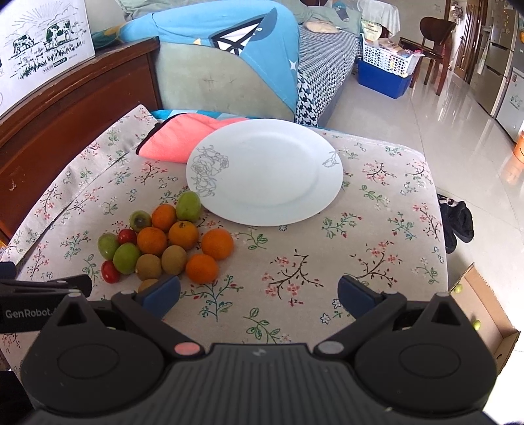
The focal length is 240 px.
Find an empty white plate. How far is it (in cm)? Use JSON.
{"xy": [265, 171], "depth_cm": 31.8}
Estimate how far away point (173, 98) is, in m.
0.494
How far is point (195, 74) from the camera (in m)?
0.431
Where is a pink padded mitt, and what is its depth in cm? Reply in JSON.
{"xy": [177, 139], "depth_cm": 35.1}
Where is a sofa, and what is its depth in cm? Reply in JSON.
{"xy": [229, 75], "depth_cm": 41.0}
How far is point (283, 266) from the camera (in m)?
0.233
